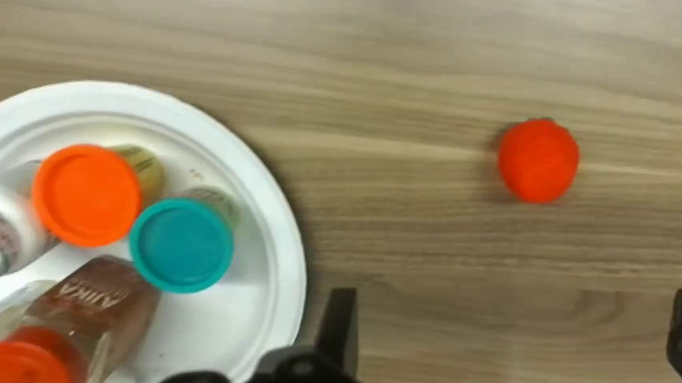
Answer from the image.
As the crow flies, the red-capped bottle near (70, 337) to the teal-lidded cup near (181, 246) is 6.4 cm.
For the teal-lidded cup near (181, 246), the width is 5.0 cm.
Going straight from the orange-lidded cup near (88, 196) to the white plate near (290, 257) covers 10.8 cm.
